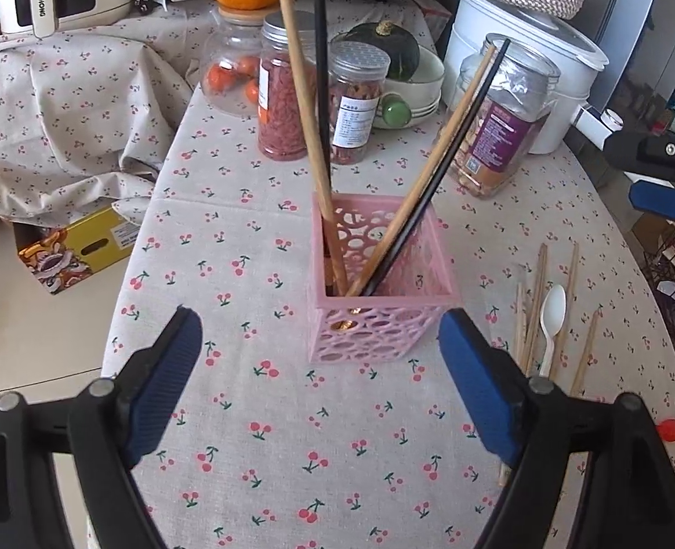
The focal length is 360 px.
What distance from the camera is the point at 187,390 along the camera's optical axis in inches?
8.76

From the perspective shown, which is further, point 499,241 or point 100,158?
point 100,158

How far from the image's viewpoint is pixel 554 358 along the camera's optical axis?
0.274m

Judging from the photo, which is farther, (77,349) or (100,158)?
(77,349)

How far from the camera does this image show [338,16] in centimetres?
47.6

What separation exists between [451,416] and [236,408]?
0.499 ft

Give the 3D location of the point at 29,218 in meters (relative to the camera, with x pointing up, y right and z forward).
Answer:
(0.069, -0.504, 0.419)

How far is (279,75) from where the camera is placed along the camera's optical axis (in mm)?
268

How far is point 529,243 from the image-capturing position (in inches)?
13.72

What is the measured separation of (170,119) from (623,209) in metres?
1.357

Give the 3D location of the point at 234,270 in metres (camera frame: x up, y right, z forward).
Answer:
(0.002, -0.082, 0.278)

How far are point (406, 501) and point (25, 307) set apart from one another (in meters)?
0.710

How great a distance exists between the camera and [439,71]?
0.379m

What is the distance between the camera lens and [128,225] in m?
0.539

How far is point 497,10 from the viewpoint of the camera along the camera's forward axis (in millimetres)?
293

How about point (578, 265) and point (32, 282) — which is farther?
point (32, 282)

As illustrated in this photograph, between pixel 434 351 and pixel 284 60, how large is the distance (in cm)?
26.9
